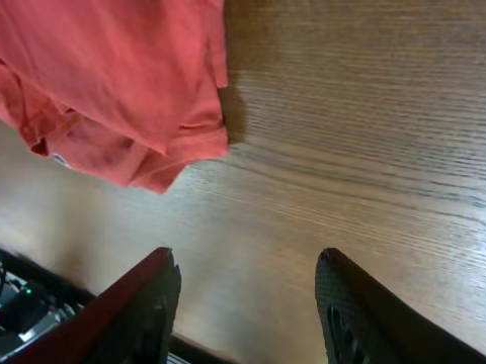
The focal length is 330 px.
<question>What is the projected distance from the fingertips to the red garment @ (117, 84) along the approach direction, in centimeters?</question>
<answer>9.4 centimeters</answer>
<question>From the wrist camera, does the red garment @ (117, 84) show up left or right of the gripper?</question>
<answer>left</answer>
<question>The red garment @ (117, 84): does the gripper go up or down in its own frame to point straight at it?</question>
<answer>up</answer>
